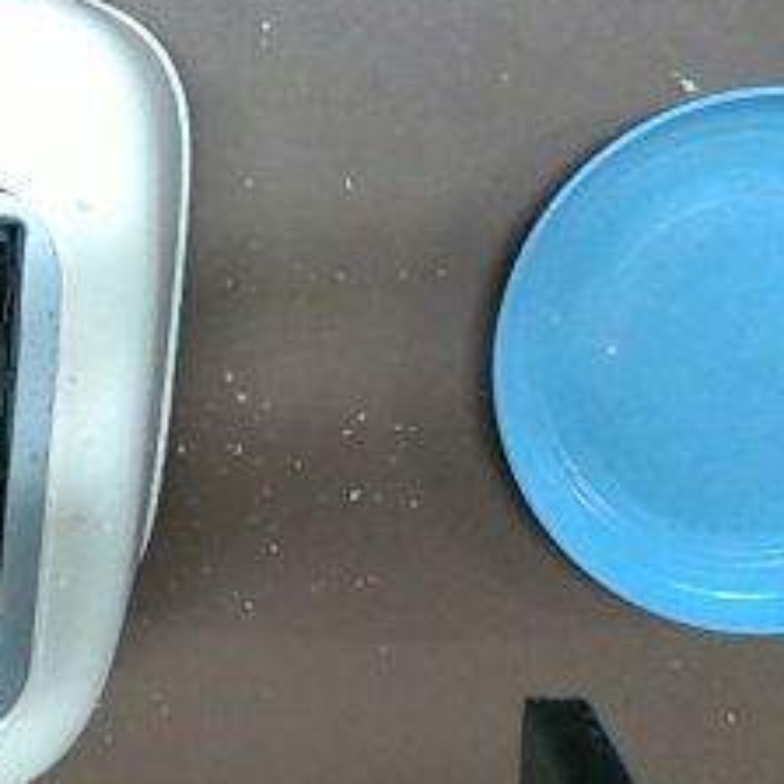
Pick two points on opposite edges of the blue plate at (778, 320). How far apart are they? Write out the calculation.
True span ≈ 19.7 cm
Opposite edges: (773, 89), (773, 631)
Span in pixels = 631 - 89 = 542 px
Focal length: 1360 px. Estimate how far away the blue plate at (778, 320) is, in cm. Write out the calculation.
Distance = focal length * true span / span in pixels = 1360 * 19.7 / 542 = 49.4 cm
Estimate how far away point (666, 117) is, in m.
0.47
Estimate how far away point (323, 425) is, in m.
0.51
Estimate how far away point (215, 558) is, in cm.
51.2
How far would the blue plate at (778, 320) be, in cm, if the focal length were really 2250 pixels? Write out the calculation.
Distance = focal length * true span / span in pixels = 2250 * 19.7 / 542 = 81.8 cm
